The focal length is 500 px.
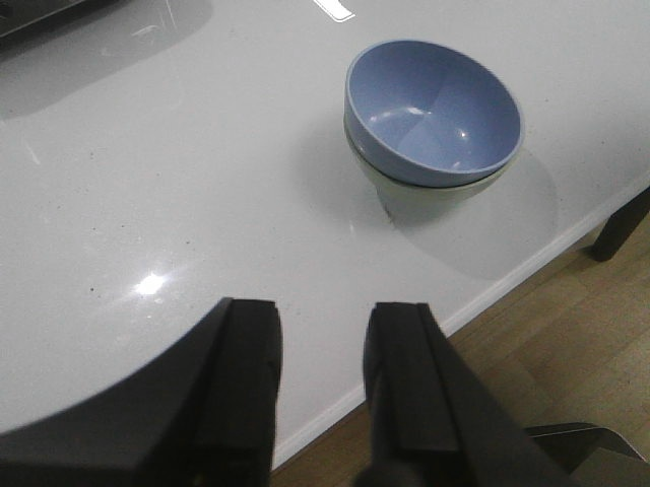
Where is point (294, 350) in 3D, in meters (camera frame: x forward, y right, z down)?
(0.347, -0.022, 0.090)

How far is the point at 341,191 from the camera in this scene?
1.350 feet

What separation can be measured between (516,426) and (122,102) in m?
0.480

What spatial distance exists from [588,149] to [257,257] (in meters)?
0.289

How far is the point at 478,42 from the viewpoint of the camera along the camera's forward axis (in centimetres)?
49.2

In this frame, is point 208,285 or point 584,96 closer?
point 208,285

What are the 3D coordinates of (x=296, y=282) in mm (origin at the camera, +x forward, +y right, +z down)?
(373, -22, 46)

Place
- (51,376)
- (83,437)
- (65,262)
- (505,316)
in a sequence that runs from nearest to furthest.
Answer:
(83,437) < (51,376) < (65,262) < (505,316)

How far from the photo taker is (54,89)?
1.612 feet

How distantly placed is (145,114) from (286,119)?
13.3cm

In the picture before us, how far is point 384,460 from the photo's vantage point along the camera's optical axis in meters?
0.077

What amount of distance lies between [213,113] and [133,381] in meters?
0.412

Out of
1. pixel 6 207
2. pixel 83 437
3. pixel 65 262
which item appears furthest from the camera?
pixel 6 207

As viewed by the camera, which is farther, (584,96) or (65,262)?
(584,96)

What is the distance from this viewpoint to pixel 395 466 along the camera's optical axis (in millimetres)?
68

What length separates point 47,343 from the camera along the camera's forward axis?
36.0 centimetres

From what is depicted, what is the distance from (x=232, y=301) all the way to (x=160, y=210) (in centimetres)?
32.1

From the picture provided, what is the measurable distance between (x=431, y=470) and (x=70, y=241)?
1.289 ft

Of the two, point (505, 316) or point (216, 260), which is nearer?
point (216, 260)

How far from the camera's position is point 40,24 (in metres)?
0.513

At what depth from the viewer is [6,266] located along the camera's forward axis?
1.288 feet

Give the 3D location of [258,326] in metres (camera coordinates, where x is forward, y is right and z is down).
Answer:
(0.103, -0.014, 0.022)

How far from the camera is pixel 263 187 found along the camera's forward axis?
418mm
